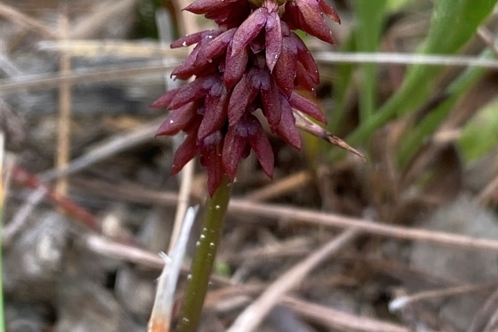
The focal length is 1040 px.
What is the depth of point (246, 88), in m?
0.085
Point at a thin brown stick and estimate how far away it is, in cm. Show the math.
Location: (64, 111)
Edges: (62, 194), (65, 9)
Span in the image = √((65 − 62)² + (194 − 9)²) = 185 px
Actual span ≈ 2.5 cm
Distance = focal length × actual span ÷ span in the image = 1040 × 2.5 ÷ 185 = 14.1 cm
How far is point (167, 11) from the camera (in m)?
0.145
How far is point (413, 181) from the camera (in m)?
0.134
